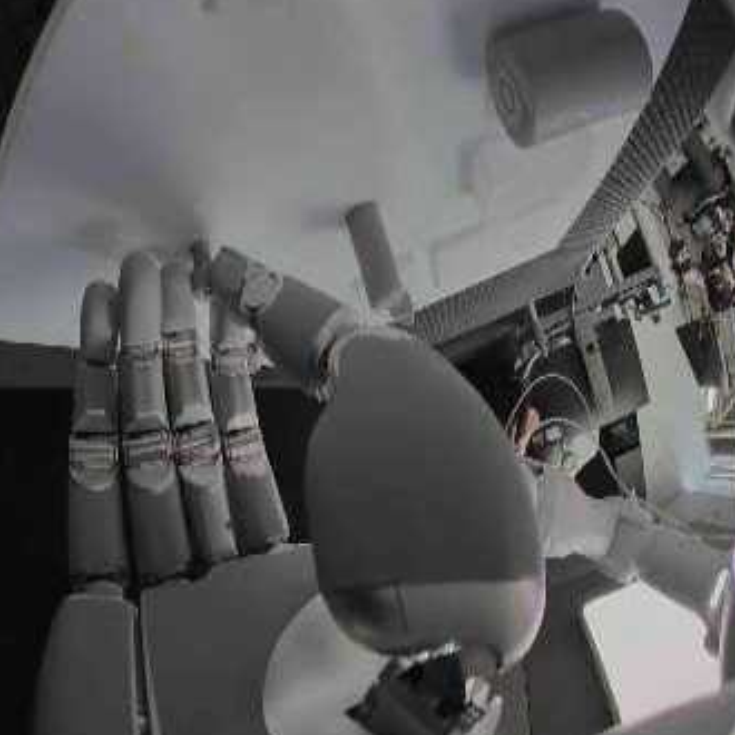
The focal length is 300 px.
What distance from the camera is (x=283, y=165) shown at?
0.308ft

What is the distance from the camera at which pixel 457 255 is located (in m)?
0.253

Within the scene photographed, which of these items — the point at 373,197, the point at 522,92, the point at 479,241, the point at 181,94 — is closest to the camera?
the point at 181,94

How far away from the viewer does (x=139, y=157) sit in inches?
2.41

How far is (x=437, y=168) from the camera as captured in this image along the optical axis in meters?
0.140

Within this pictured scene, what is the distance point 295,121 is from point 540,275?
495mm

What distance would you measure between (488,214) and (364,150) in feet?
0.438

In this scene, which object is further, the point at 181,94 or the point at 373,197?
the point at 373,197

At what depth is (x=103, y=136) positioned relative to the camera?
0.161 ft

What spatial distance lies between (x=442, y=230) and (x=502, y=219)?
0.054m

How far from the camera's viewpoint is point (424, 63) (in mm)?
83

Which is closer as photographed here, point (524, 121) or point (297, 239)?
point (524, 121)

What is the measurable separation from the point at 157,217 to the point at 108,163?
0.028m

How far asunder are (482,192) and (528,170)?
1.34 inches

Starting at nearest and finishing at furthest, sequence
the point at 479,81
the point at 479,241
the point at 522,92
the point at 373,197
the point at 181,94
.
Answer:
1. the point at 181,94
2. the point at 522,92
3. the point at 479,81
4. the point at 373,197
5. the point at 479,241

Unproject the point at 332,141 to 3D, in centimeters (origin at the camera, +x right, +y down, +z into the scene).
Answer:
(-0.9, -6.4, 9.5)

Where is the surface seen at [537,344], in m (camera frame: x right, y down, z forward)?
(0.716, -0.078, 1.174)

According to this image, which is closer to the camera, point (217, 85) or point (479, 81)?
point (217, 85)

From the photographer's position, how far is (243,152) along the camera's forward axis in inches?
3.18

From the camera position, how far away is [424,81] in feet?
0.295

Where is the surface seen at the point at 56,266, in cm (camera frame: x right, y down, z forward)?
(-12.3, -3.6, 7.4)

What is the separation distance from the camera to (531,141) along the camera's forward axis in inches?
3.42

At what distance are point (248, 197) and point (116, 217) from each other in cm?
4.9
